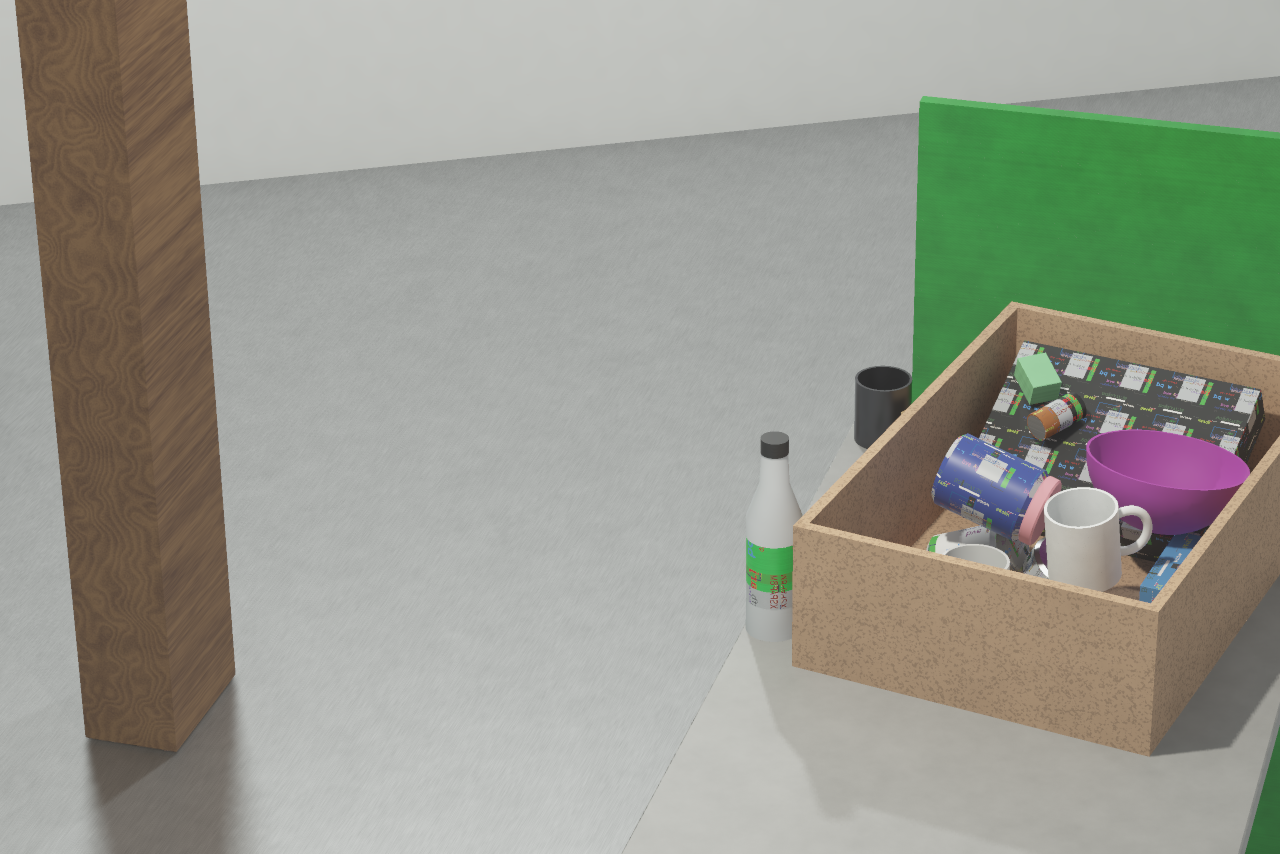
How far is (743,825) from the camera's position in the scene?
358.3 centimetres

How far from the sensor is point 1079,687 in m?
3.689

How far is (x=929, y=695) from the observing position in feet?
12.405

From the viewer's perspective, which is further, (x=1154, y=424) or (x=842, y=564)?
(x=1154, y=424)

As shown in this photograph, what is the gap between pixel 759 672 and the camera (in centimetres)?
383.8

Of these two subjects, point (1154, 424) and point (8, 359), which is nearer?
point (1154, 424)

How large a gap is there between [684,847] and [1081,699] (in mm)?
450

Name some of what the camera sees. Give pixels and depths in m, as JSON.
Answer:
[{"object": "battery", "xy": [1056, 416], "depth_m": 4.066}, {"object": "bottle", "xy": [771, 544], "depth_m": 3.839}]

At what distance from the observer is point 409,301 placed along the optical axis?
6582 millimetres

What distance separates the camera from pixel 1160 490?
12.670 feet

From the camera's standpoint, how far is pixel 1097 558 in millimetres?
3821

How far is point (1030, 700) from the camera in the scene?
3.724 meters

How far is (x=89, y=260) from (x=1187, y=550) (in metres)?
1.697

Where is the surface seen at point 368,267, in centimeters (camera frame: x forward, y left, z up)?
(671.3, 50.1, 29.5)

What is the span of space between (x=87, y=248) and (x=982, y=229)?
121.6 centimetres

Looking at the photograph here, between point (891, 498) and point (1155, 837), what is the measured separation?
580 mm

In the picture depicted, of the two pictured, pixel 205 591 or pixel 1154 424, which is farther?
pixel 205 591

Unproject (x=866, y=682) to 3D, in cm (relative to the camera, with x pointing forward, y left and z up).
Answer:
(381.2, -23.8, -26.8)
